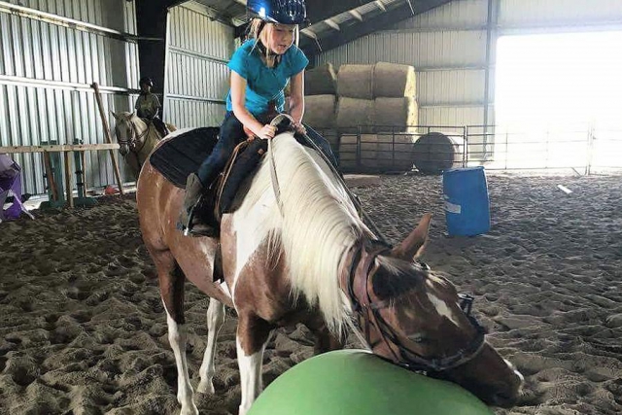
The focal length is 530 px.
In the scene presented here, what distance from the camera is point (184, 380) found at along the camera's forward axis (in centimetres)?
245

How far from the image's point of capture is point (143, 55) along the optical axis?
11.7m

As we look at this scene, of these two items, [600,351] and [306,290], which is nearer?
[306,290]

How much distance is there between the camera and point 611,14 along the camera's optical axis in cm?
1697

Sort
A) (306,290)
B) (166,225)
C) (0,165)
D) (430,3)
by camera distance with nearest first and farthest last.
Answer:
(306,290)
(166,225)
(0,165)
(430,3)

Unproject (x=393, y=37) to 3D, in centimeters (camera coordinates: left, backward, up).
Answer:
(-290, -1862, 600)

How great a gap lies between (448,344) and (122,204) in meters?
8.28

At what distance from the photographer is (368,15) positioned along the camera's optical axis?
18594mm

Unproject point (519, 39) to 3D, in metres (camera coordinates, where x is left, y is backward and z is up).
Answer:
(-7.06, -17.88, 5.69)

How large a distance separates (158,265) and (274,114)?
1031mm

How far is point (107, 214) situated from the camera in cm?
774

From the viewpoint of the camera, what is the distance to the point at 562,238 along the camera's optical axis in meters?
5.67

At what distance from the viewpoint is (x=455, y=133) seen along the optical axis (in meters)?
18.2

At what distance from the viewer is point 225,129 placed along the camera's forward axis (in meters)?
2.27

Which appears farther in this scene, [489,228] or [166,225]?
[489,228]

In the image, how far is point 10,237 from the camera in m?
6.04

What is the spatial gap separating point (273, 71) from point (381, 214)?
5.31 meters

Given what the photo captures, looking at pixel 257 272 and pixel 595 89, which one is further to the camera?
pixel 595 89

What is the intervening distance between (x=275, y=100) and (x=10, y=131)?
7.98 m

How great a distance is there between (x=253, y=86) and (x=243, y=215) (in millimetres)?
655

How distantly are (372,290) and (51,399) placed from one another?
1923mm

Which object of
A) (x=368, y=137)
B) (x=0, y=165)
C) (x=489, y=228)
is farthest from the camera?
(x=368, y=137)

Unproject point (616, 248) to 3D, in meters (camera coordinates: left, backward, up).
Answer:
(-3.02, -5.21, -0.40)
